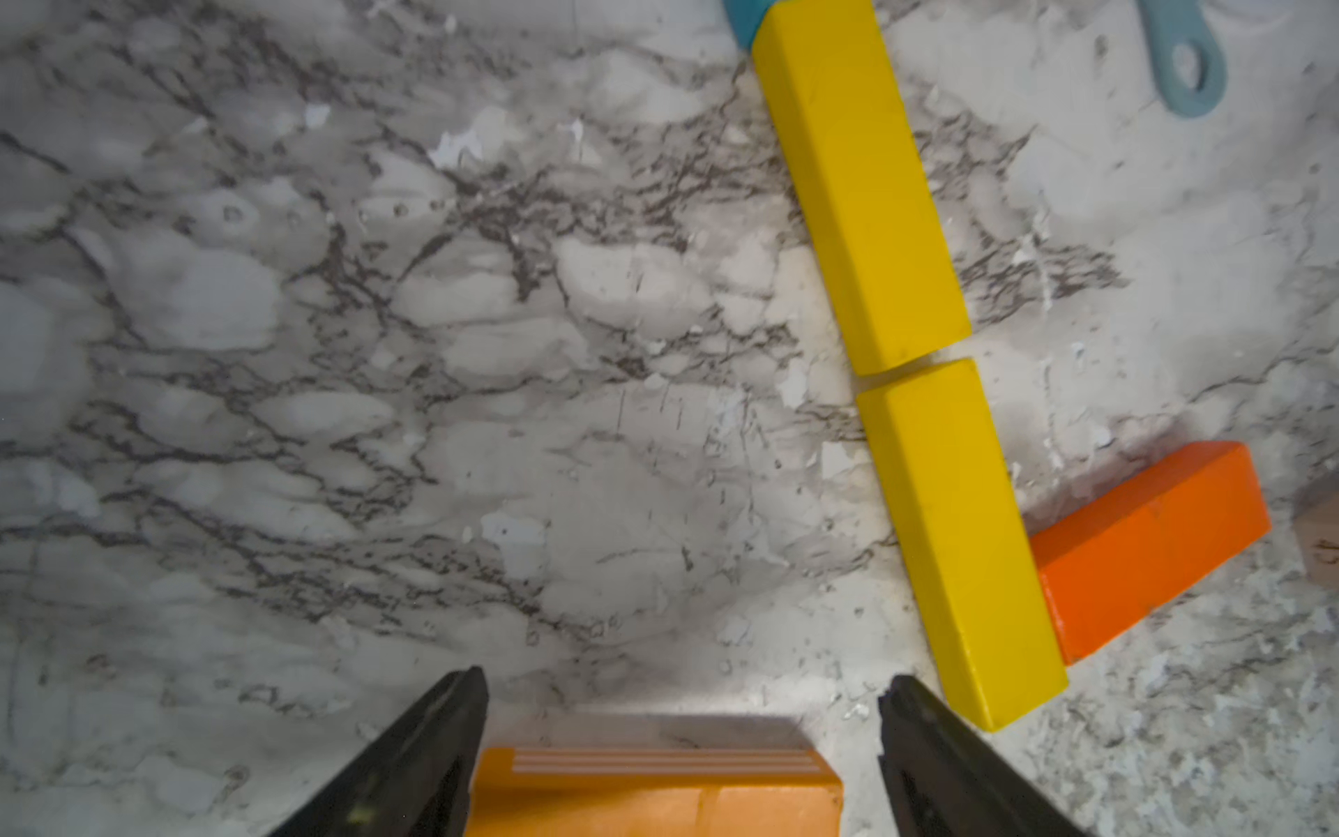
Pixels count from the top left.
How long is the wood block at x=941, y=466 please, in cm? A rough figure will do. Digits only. 9
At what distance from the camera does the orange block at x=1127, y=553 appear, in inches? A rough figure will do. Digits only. 5
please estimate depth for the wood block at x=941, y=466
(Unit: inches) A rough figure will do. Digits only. 5
